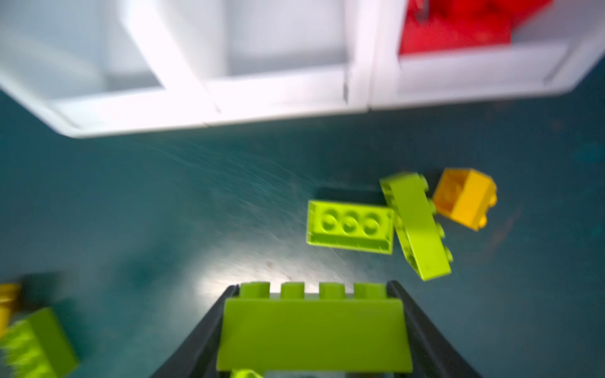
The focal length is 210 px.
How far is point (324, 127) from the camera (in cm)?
17.7
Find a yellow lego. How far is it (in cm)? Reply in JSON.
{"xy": [465, 193], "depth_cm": 13.8}
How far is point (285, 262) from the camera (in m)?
0.184
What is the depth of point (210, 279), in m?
0.191
